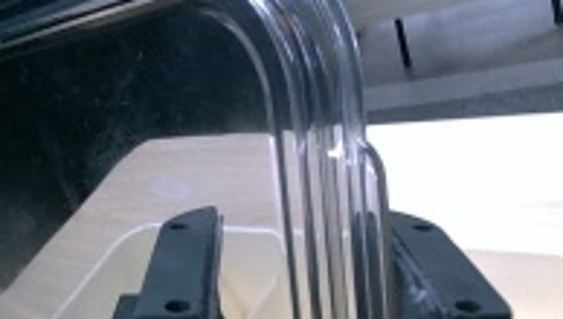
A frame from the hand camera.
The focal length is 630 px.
**Question:** Which is farther away in this picture, the spot at pixel x=401, y=91 or the spot at pixel x=311, y=160?
**Answer:** Between the spot at pixel x=401, y=91 and the spot at pixel x=311, y=160, the object deeper in the scene is the spot at pixel x=401, y=91.

**Question:** Is the spot at pixel x=494, y=79 nearer to the camera than the spot at pixel x=114, y=76, or the other way round?
**Answer:** Of the spot at pixel x=114, y=76 and the spot at pixel x=494, y=79, the camera is closer to the spot at pixel x=114, y=76.

**Question:** Which is closer: the spot at pixel x=500, y=108, the spot at pixel x=430, y=163?
**Answer:** For the spot at pixel x=500, y=108 versus the spot at pixel x=430, y=163, closer to the camera is the spot at pixel x=430, y=163.

